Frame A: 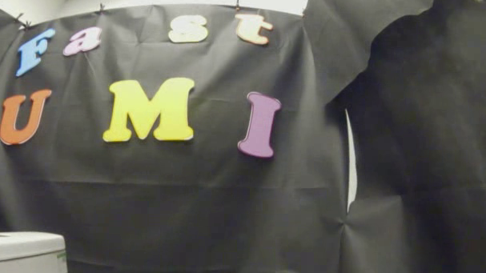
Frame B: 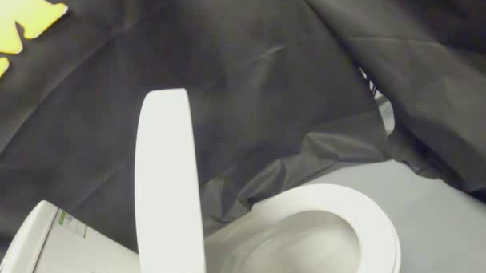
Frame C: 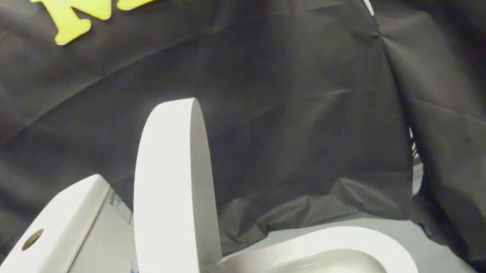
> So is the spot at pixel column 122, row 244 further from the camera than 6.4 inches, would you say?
yes
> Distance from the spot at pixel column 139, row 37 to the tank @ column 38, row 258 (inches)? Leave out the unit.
30.5
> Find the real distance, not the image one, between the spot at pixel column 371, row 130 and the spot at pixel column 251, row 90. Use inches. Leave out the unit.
21.0
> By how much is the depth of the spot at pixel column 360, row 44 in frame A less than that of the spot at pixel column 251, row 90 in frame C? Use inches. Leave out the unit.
9.0
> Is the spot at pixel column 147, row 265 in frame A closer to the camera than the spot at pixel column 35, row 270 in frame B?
no
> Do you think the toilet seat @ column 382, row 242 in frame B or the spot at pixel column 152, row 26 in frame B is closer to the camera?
toilet seat @ column 382, row 242 in frame B
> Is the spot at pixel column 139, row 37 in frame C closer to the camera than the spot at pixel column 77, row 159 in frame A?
yes
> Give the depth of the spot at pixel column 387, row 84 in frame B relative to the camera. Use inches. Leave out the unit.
29.3
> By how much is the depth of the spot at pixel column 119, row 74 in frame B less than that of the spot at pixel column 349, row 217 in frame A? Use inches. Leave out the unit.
5.5
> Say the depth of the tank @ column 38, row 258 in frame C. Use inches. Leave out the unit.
7.5
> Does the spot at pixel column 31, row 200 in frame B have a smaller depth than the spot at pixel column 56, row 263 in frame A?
no
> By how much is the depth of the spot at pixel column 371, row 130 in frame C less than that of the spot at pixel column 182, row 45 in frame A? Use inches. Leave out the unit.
6.8
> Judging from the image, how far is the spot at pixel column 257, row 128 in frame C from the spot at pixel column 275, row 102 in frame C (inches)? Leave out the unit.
5.5
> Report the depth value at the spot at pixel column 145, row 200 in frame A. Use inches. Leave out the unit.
38.0
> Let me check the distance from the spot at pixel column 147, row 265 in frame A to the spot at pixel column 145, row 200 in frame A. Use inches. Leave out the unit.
12.7
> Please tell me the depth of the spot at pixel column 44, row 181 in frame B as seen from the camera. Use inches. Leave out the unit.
28.8
